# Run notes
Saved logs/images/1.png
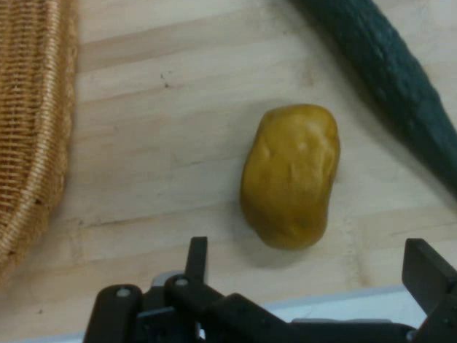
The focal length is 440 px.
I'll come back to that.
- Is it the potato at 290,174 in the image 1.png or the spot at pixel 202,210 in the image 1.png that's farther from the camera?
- the spot at pixel 202,210 in the image 1.png
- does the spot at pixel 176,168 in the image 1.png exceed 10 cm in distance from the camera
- yes
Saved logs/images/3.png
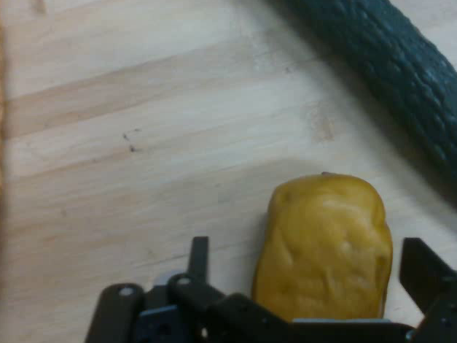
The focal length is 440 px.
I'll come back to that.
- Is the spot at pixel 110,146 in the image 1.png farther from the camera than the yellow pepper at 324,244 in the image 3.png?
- yes
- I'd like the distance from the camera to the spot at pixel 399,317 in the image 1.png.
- 28.2 cm
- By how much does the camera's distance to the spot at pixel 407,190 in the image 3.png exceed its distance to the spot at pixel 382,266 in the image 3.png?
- 5.1 cm
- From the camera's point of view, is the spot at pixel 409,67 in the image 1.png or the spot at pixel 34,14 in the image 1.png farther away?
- the spot at pixel 34,14 in the image 1.png
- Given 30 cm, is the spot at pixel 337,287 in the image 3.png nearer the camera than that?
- yes
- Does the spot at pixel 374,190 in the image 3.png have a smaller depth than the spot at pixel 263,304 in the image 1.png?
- yes
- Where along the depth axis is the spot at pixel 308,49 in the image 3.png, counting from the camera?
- 24.2 cm
